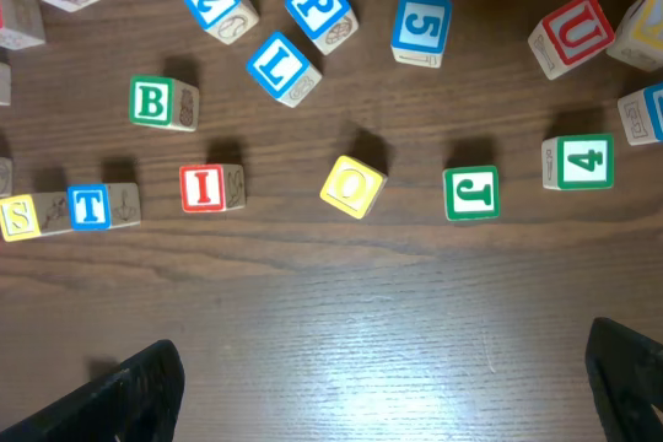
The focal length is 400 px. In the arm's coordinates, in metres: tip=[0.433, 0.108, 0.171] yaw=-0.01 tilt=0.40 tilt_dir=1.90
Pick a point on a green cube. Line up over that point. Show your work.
Green cube: pixel (163, 98)
Going straight down, the gripper lands at: (409, 257)
Gap right in the image ≈ -0.153 m
Gap up in the image ≈ 0.101 m
Image right, in the arm's axes = (cos(yaw), sin(yaw)) = (cos(-0.01), sin(-0.01)) = (1.000, -0.010)
Image up, in the arm's axes = (-sin(yaw), cos(yaw)) = (0.010, 1.000)
Move = gap right × image right + gap up × image up = -0.153 × (1.000, -0.010) + 0.101 × (0.010, 1.000) = (-0.152, 0.103) m
New position = tip + move = (0.433, 0.108) + (-0.152, 0.103) = (0.281, 0.211) m
Distance to move = √((-0.152)² + 0.103²) = 0.184 m
Already lined up (within 0.02 m)? 0.184 ≥ 0.02, so no
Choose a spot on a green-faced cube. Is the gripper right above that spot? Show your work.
Green-faced cube: pixel (578, 163)
Going straight down, the gripper lands at: (409, 257)
Gap right in the image ≈ 0.096 m
Gap up in the image ≈ 0.060 m
Image right, in the arm's axes = (cos(yaw), sin(yaw)) = (cos(-0.01), sin(-0.01)) = (1.000, -0.010)
Image up, in the arm's axes = (-sin(yaw), cos(yaw)) = (0.010, 1.000)
Move = gap right × image right + gap up × image up = 0.096 × (1.000, -0.010) + 0.060 × (0.010, 1.000) = (0.097, 0.059) m
New position = tip + move = (0.433, 0.108) + (0.097, 0.059) = (0.530, 0.167) m
Distance to move = √(0.097² + 0.059²) = 0.114 m
Lined up (within 0.02 m)? 0.114 ≥ 0.02, so no
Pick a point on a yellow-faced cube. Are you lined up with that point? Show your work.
Yellow-faced cube: pixel (355, 182)
Going straight down, the gripper lands at: (409, 257)
Gap right in the image ≈ -0.030 m
Gap up in the image ≈ 0.049 m
Image right, in the arm's axes = (cos(yaw), sin(yaw)) = (cos(-0.01), sin(-0.01)) = (1.000, -0.010)
Image up, in the arm's axes = (-sin(yaw), cos(yaw)) = (0.010, 1.000)
Move = gap right × image right + gap up × image up = -0.030 × (1.000, -0.010) + 0.049 × (0.010, 1.000) = (-0.030, 0.049) m
New position = tip + move = (0.433, 0.108) + (-0.030, 0.049) = (0.403, 0.157) m
Distance to move = √((-0.030)² + 0.049²) = 0.057 m
Lined up (within 0.02 m)? 0.057 ≥ 0.02, so no
